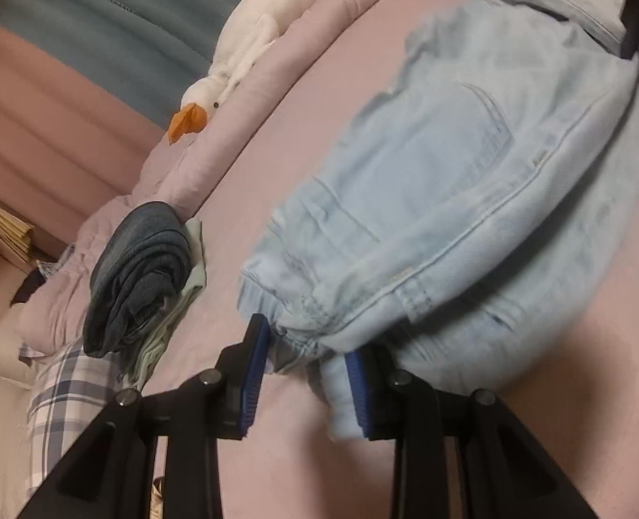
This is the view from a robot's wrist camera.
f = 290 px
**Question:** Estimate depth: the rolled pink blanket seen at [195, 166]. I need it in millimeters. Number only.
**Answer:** 458

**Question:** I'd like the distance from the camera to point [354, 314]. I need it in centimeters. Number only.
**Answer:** 10

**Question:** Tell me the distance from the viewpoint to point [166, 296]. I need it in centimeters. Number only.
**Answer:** 30

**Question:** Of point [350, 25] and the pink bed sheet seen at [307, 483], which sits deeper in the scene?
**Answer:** point [350, 25]

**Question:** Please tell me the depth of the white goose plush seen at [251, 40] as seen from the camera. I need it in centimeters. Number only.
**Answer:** 55

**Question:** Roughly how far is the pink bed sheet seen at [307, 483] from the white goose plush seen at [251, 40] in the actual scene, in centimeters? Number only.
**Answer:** 81

